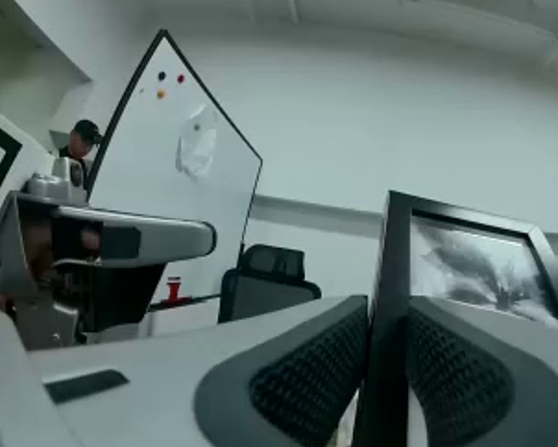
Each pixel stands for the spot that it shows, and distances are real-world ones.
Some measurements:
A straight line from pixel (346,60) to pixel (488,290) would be 2.33 meters long.
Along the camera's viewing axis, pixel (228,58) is 2.27 meters out.
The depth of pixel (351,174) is 1.82 meters.
